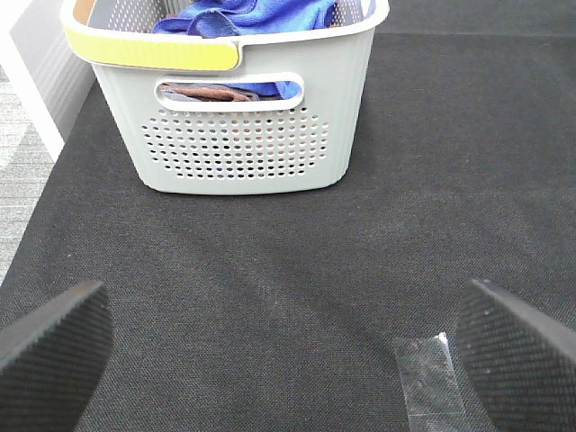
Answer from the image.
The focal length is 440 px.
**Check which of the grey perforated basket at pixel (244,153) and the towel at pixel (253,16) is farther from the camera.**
towel

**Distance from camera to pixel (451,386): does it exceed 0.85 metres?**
no

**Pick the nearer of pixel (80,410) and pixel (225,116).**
pixel (80,410)

